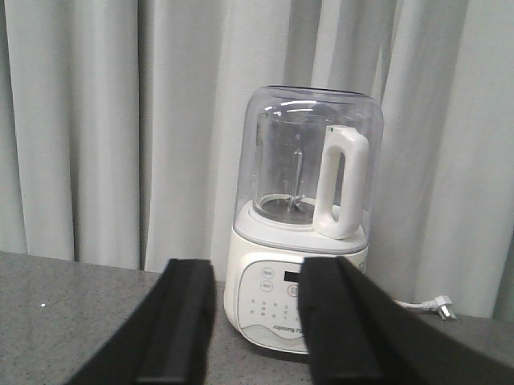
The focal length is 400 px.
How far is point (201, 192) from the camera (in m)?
0.736
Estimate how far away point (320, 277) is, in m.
0.098
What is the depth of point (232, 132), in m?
0.680
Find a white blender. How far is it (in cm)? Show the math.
Location: (329, 196)
Opposite edges: (235, 212), (368, 228)
Span in pixels = √((368 − 235)² + (228 − 212)²) = 134 px
Actual span ≈ 20.1 cm
Depth = focal length × actual span ÷ span in pixels = 400 × 20.1 ÷ 134 = 60.0 cm
